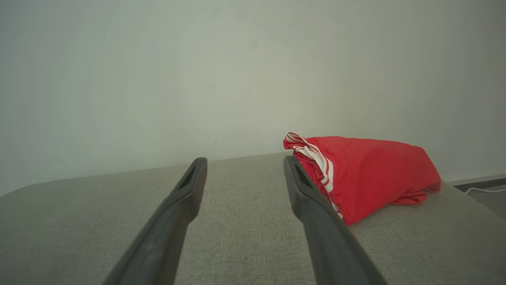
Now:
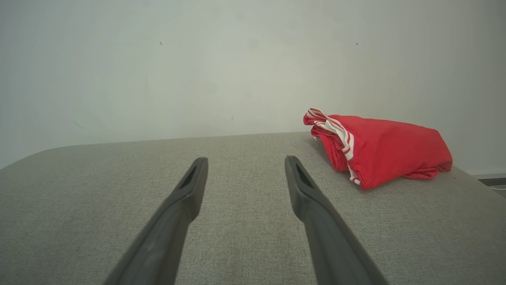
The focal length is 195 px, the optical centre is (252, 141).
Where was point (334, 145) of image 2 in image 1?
[314, 172]
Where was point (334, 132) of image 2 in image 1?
[313, 159]
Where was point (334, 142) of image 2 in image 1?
[314, 170]
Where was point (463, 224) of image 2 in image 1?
[457, 259]
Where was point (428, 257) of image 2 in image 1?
out of view
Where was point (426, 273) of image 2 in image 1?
out of view
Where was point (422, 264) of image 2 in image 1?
out of view
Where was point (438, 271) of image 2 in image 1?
out of view
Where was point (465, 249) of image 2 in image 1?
out of view
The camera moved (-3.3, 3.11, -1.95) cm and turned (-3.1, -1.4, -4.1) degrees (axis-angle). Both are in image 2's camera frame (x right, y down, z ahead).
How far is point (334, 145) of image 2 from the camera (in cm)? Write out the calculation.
Match in image 1: (314, 172)
Lens distortion: small
Without the rotation = (314, 172) rotated by (3.1, 1.4, 4.1) degrees = (317, 166)
Disparity in y = 166 - 145 = 21 px
Pixels from centre = 166 - 141 = 25 px
Depth = (focal length * move down - pixels from centre * move ahead) / disparity = (195 * 3.11 - 25 * (-1.95)) / 21 = (606.45 - (-48.75)) / 21 = 655.2 / 21 = 31.2 cm
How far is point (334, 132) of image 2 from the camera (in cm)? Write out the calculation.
Match in image 1: (313, 159)
Lens distortion: small
Without the rotation = (313, 159) rotated by (3.1, 1.4, 4.1) degrees = (317, 153)
Disparity in y = 153 - 132 = 21 px
Pixels from centre = 153 - 141 = 12 px
Depth = (focal length * move down - pixels from centre * move ahead) / disparity = (195 * 3.11 - 12 * (-1.95)) / 21 = (606.45 - (-23.4)) / 21 = 629.85 / 21 = 30.0 cm
